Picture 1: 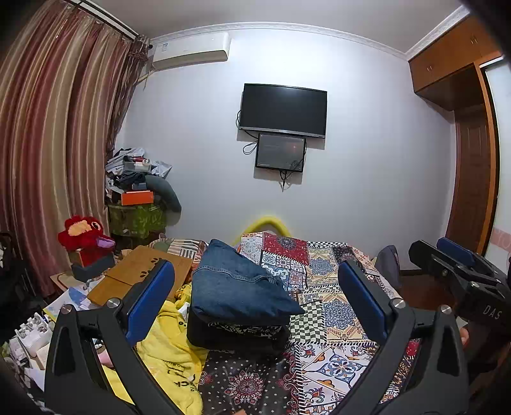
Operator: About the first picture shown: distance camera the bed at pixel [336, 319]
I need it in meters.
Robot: 0.49 meters
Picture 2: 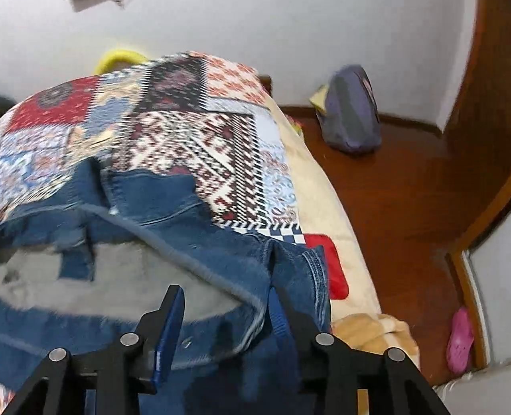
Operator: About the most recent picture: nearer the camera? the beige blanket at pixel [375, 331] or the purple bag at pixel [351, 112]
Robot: The beige blanket
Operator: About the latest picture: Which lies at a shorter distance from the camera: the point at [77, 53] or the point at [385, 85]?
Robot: The point at [77, 53]
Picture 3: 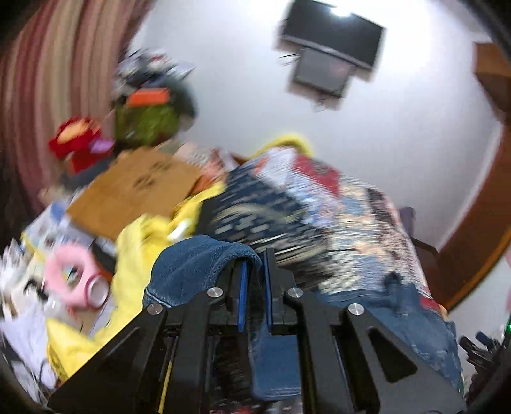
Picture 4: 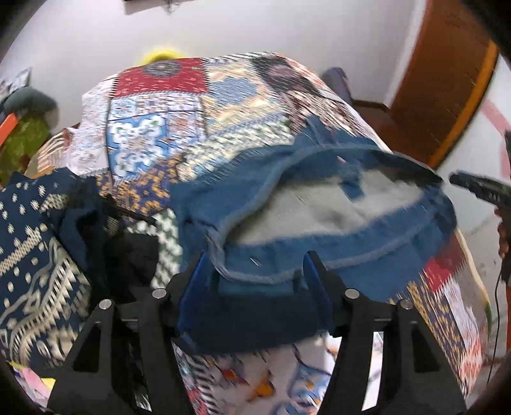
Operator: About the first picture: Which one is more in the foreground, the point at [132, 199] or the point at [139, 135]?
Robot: The point at [132, 199]
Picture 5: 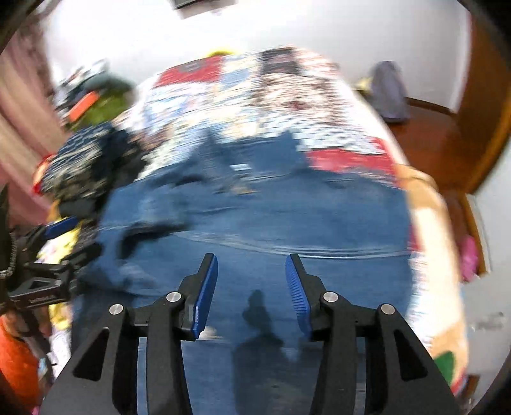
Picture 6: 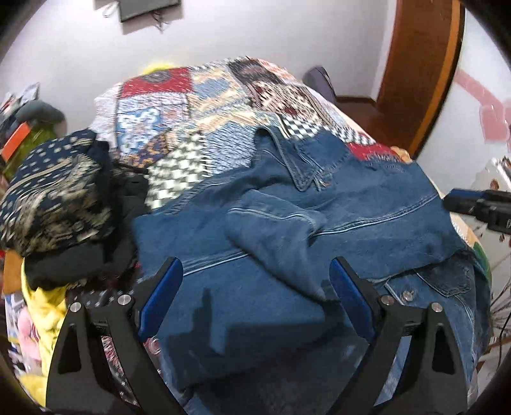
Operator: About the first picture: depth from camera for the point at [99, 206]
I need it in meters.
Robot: 1.29 meters
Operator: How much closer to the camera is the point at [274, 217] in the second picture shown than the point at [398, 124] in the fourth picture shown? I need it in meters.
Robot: 1.18 meters
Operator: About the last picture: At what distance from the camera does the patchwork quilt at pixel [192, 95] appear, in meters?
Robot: 0.52 meters
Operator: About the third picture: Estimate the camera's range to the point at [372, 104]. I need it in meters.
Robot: 1.14 meters
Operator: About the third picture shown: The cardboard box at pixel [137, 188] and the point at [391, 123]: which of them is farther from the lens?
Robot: The point at [391, 123]
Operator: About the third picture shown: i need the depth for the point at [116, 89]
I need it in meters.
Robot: 1.04 meters
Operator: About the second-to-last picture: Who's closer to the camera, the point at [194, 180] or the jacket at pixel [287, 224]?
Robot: The jacket at pixel [287, 224]
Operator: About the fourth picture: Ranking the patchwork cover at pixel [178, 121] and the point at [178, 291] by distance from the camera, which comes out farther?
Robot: The patchwork cover at pixel [178, 121]
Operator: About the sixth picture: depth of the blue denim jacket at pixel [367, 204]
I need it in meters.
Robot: 0.27 meters
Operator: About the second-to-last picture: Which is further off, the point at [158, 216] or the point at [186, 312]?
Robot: The point at [158, 216]
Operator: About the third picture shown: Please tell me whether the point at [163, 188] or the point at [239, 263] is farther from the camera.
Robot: The point at [163, 188]
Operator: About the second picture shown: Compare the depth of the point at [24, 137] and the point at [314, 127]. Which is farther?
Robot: The point at [314, 127]
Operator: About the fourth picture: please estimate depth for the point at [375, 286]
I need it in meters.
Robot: 0.18 meters
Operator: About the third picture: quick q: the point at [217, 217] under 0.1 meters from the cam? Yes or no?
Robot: No
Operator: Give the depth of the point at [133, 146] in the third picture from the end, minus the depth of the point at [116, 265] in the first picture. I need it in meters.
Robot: -0.39 meters
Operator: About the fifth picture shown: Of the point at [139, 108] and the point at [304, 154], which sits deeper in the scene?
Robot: The point at [139, 108]
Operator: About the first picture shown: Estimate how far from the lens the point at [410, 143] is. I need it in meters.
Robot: 1.43 meters
